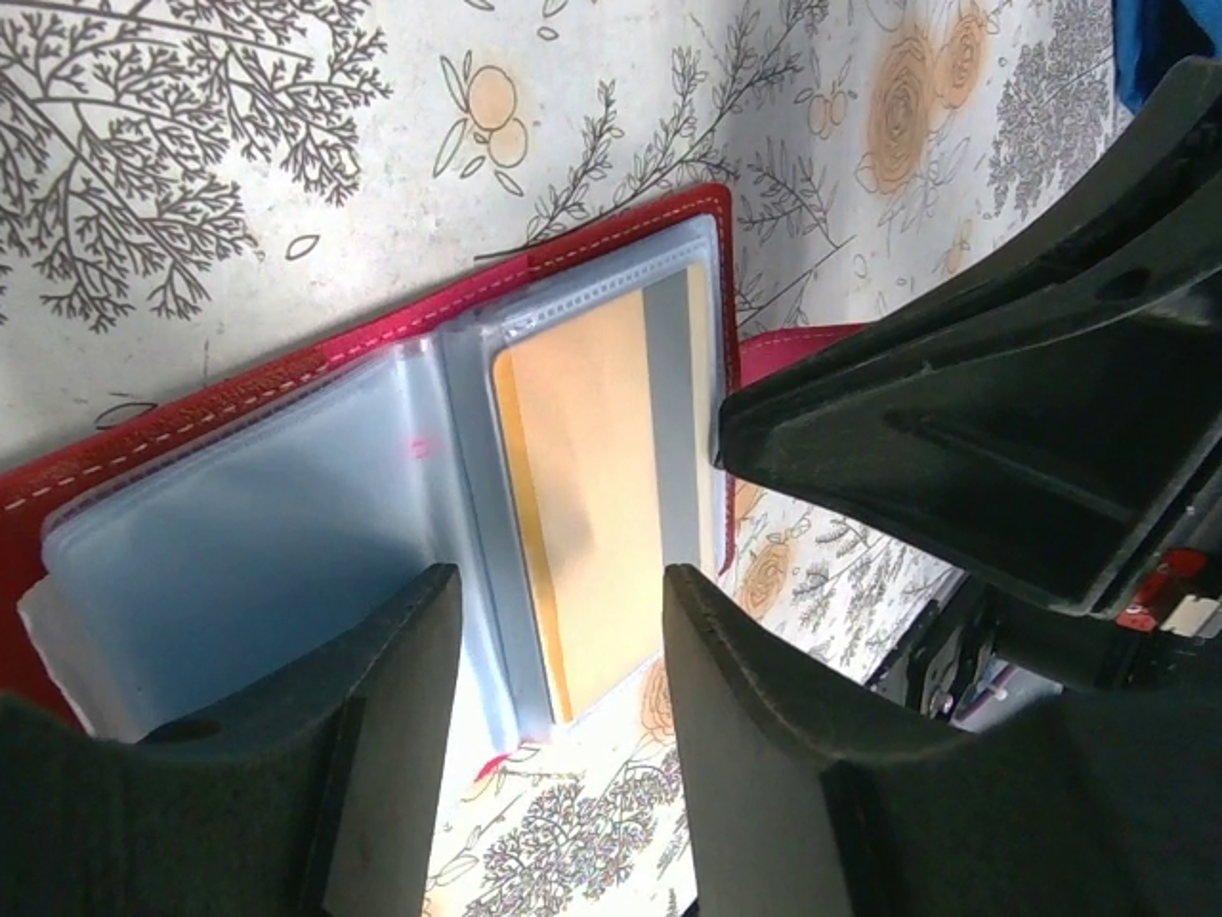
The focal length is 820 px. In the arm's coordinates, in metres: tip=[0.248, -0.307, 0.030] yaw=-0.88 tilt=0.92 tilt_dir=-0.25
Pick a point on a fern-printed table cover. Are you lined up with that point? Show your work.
Fern-printed table cover: pixel (102, 191)
Going straight down, the gripper lands at: (530, 555)
Error right in the image ≈ -0.060 m
Error up in the image ≈ 0.067 m
Image right, in the arm's axes = (cos(yaw), sin(yaw)) = (cos(-0.88), sin(-0.88)) = (0.637, -0.771)
Image up, in the arm's axes = (-sin(yaw), cos(yaw)) = (0.771, 0.637)
Move = error right * image right + error up * image up = -0.060 * (0.637, -0.771) + 0.067 * (0.771, 0.637) = (0.013, 0.089) m
Target = tip + move = (0.248, -0.307) + (0.013, 0.089) = (0.261, -0.218) m
Length of the move = sqrt(0.013^2 + 0.089^2) = 0.090 m
Lined up (within 0.02 m)? 0.090 >= 0.02, so no
